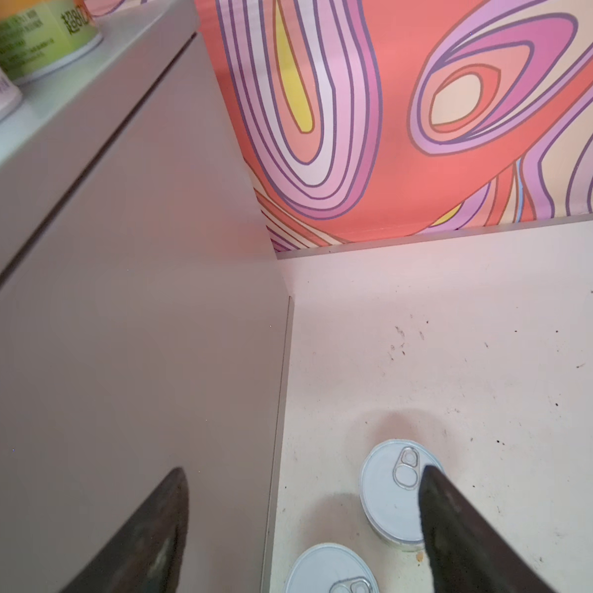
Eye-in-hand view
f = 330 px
Query: hmm, the green tin at pixel (38, 31)... left of my hand or right?
(1) right
(2) left
Result: (2)
Query: How far is the white-lidded tin at pixel (394, 493) displaced sideways from the gripper fingers?
(1) 8.4 cm to the right
(2) 8.4 cm to the left
Result: (1)
Query: How far ahead of the fingertips, along the gripper's axis, is the green tin at pixel (38, 31)?
(1) 40.1 cm
(2) 23.7 cm
(3) 14.0 cm
Result: (3)
Query: how far ahead along the gripper direction is the white-lidded tin at pixel (394, 493)
(1) 11.7 cm
(2) 25.3 cm
Result: (1)
